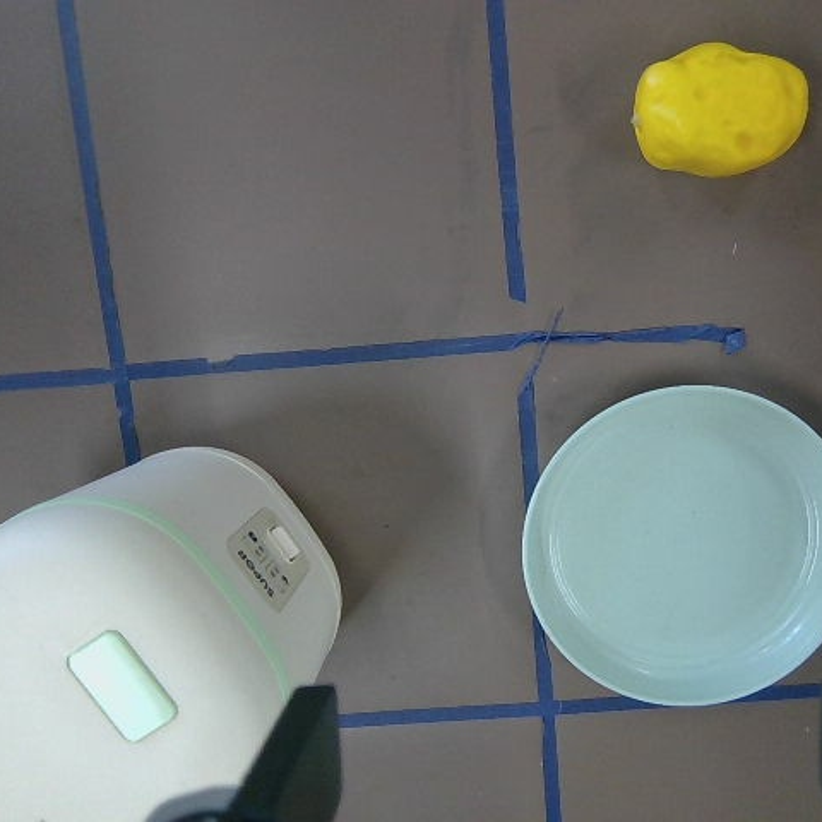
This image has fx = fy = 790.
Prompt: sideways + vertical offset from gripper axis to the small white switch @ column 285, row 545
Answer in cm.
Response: Left by 13.6 cm, down by 3.7 cm

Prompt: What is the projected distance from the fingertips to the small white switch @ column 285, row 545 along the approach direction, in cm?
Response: 25.9 cm

